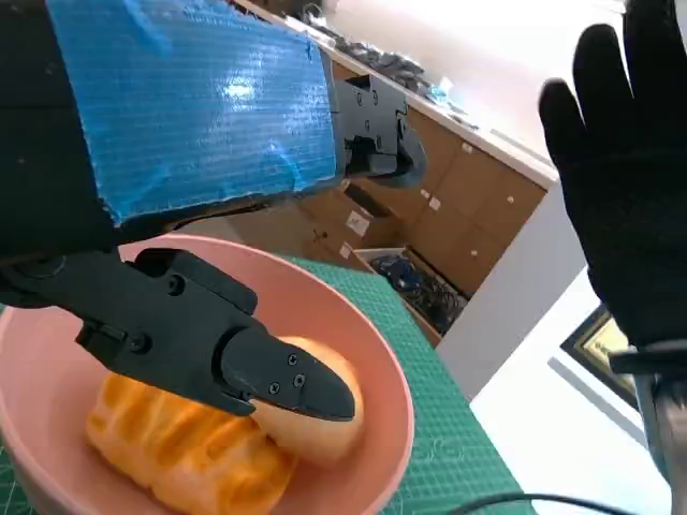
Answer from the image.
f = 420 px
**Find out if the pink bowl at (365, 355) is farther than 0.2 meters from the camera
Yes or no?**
Yes

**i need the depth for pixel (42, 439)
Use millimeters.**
About 162 millimeters

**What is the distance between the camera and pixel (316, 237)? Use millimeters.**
About 1969 millimeters

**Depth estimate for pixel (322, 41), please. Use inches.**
About 92.3 inches

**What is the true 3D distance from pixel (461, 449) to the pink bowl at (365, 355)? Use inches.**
About 6.2 inches

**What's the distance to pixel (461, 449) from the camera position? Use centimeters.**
About 35.8 centimeters

